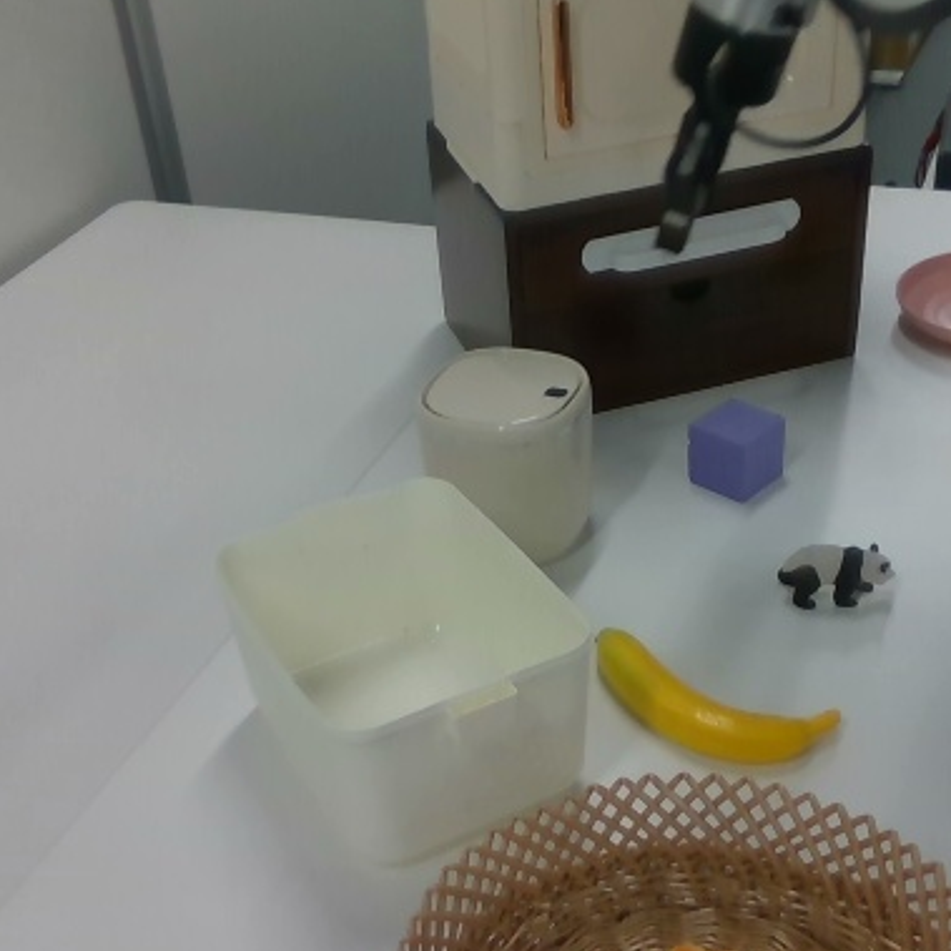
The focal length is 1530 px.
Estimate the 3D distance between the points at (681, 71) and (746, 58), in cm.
4.8
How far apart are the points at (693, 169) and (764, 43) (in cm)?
8.9
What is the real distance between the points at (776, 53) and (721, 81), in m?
0.039
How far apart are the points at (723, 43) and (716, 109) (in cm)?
4.2
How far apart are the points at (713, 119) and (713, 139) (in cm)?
1.3
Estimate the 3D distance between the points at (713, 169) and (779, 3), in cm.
13.1
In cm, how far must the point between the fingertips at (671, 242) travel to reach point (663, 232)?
2.1
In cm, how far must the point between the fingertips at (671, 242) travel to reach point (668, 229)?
2.3
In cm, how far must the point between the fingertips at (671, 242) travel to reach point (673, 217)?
3.2
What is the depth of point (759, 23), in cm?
96.4
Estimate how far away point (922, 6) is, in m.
0.842
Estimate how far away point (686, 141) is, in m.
1.032
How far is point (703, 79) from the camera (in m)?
1.003
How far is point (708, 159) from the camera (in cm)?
104.6
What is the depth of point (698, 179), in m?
1.021
